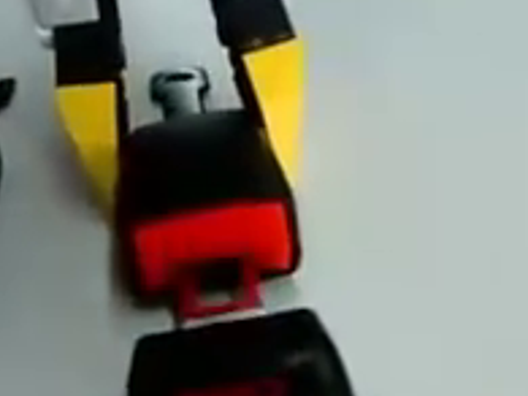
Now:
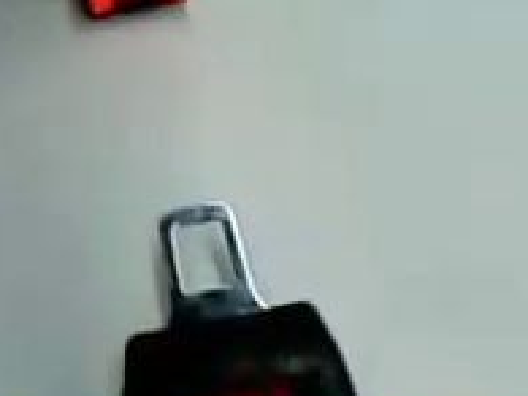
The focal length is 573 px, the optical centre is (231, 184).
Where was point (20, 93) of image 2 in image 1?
out of view
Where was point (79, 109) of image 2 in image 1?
out of view
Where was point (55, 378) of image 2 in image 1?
out of view
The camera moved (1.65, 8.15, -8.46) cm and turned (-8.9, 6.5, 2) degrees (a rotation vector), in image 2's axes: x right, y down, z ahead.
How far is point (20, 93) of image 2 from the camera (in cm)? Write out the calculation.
Same point in image 1: out of view, so can't triangulate
Estimated depth: about 22.6 cm
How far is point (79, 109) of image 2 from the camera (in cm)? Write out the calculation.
Same point in image 1: out of view, so can't triangulate
Estimated depth: about 21.6 cm
